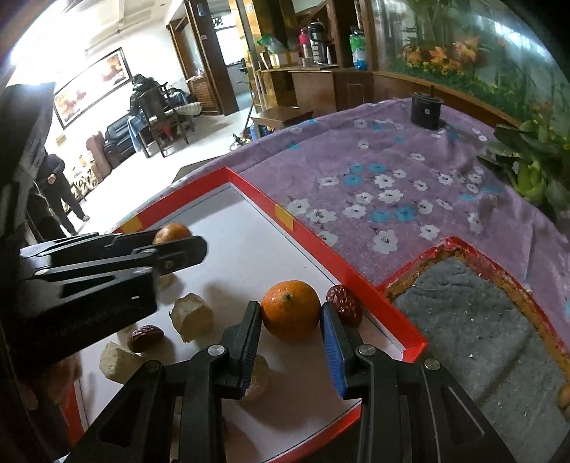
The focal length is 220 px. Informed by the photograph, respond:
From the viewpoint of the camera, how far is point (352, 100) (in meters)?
1.12

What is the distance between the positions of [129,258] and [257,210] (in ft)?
0.48

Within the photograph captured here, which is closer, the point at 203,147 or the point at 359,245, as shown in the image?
the point at 359,245

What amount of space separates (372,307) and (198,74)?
4.48 m

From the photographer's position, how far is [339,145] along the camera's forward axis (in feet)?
0.93

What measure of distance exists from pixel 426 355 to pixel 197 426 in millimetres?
132

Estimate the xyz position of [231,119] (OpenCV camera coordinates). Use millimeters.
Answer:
(-839, -2012, 2796)

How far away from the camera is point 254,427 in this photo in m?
0.10

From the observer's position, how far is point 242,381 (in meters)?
0.07

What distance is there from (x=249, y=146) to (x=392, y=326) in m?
0.30

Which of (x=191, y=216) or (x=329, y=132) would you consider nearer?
(x=191, y=216)

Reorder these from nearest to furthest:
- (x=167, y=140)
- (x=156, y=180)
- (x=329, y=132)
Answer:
1. (x=329, y=132)
2. (x=156, y=180)
3. (x=167, y=140)

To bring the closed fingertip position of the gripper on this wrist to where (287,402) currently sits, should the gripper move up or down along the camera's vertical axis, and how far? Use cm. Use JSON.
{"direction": "down", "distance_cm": 4.8}

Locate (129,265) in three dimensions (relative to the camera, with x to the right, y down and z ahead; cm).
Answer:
(-6.9, 0.5, 7.8)

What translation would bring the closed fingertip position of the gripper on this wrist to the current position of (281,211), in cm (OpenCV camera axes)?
(-0.6, -6.9, 4.1)

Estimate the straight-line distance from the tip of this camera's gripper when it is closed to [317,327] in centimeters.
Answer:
2.0

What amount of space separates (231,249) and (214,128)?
3.26 meters

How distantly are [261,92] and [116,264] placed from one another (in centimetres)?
220.0

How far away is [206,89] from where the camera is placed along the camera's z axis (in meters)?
2.84

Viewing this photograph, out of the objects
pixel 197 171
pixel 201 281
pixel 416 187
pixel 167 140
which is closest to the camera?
pixel 201 281

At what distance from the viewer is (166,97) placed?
207.8cm

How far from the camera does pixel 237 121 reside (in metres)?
2.67

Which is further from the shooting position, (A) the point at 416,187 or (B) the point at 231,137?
(B) the point at 231,137

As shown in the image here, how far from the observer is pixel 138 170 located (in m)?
2.46

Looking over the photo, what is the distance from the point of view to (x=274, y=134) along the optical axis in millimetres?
312

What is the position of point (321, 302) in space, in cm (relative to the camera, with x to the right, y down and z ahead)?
(2.3, 3.3, 14.2)

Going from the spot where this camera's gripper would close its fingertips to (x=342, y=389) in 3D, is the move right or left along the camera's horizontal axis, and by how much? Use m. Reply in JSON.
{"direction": "right", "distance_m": 0.017}
